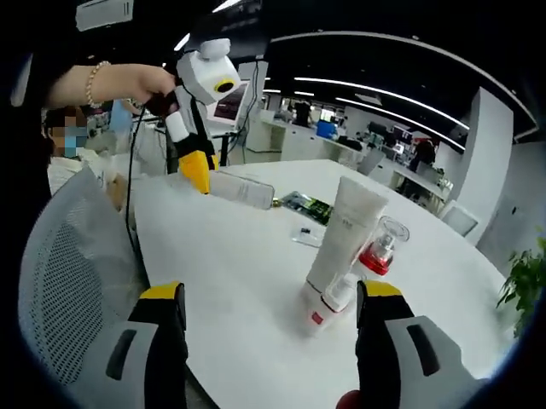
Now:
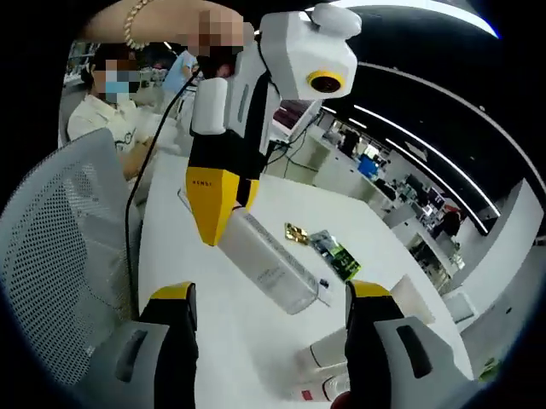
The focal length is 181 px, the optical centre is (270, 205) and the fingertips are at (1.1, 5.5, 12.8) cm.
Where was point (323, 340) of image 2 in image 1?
[313, 267]
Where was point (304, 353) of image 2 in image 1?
[304, 287]
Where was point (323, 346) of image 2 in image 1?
[314, 270]
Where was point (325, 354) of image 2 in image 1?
[319, 277]
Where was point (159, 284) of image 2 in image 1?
[160, 279]
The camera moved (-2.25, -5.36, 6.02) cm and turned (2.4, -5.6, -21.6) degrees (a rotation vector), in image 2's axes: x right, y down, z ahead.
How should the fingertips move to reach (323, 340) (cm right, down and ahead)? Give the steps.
In image 1: (313, 267)
Lens distortion: too large to triangulate
Estimated depth ≈ 17.6 cm
Right of the camera ≈ 6.9 cm
Down from the camera ≈ 17.4 cm
Offset = (right, down, depth) - fingertips = (6.9, 17.4, 17.6) - (1.1, 5.5, 12.8) = (5.8, 11.9, 4.8) cm
Between the fingers? no
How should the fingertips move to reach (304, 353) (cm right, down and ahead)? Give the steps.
In image 1: (304, 287)
Lens distortion: too large to triangulate
Estimated depth ≈ 18.6 cm
Right of the camera ≈ 4.8 cm
Down from the camera ≈ 20.7 cm
Offset = (right, down, depth) - fingertips = (4.8, 20.7, 18.6) - (1.1, 5.5, 12.8) = (3.7, 15.2, 5.8) cm
Between the fingers? no
